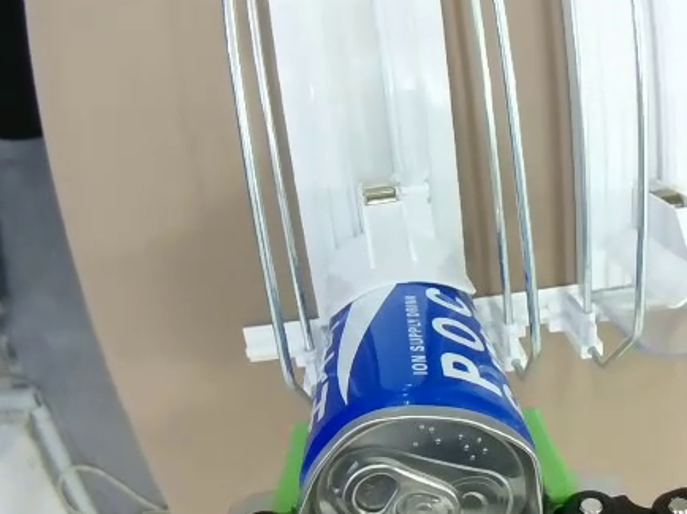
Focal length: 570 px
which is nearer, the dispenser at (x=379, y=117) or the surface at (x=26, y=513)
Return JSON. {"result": "dispenser at (x=379, y=117)"}
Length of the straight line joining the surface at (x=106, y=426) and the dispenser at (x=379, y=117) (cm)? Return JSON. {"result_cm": 139}
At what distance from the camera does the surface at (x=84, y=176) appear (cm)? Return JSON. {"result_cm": 23}
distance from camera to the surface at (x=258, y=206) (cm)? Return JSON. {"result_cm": 23}
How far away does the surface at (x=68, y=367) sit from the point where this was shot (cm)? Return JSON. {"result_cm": 131}
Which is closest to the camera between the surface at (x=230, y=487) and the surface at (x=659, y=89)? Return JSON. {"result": "surface at (x=659, y=89)"}
